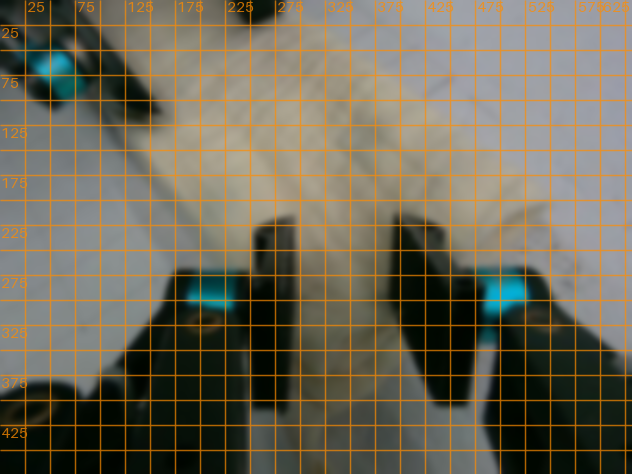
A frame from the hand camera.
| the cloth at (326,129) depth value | 13 cm |
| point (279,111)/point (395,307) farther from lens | point (279,111) |
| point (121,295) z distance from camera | 12 cm |
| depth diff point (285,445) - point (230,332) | 4 cm |
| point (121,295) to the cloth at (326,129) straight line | 8 cm |
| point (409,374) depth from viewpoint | 10 cm |
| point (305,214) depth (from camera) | 11 cm |
